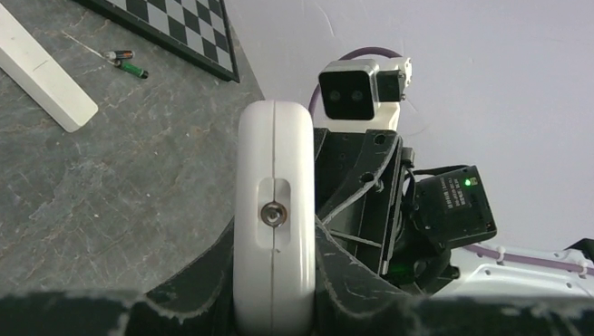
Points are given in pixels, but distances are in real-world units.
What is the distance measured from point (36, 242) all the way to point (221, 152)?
0.303 metres

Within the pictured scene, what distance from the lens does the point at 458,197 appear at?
0.317 meters

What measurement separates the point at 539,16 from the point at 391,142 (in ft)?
1.773

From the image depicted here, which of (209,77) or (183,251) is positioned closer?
(183,251)

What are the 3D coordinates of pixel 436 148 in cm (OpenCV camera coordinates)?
(26.0, -3.5, 74.3)

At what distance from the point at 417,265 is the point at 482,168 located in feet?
1.455

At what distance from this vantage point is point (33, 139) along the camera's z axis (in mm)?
333

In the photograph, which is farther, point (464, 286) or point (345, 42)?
point (345, 42)

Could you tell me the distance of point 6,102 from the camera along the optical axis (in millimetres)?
321

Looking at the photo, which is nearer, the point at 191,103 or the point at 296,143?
the point at 296,143

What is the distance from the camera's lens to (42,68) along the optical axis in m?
0.338

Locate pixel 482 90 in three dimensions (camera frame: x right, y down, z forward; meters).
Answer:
(0.320, -0.135, 0.692)

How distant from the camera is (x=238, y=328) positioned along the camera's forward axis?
0.042 metres

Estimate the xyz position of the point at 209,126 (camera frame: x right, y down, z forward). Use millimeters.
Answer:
(-131, -62, 575)

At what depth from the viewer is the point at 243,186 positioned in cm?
8.3

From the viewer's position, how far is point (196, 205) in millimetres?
495

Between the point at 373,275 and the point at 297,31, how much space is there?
727 millimetres

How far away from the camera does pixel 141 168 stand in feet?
1.421

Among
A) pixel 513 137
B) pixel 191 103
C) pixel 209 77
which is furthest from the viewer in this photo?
pixel 513 137

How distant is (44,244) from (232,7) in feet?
1.987

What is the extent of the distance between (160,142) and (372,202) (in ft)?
1.004

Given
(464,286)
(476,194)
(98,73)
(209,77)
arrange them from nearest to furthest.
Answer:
(476,194)
(464,286)
(98,73)
(209,77)

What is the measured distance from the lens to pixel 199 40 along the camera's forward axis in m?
0.591
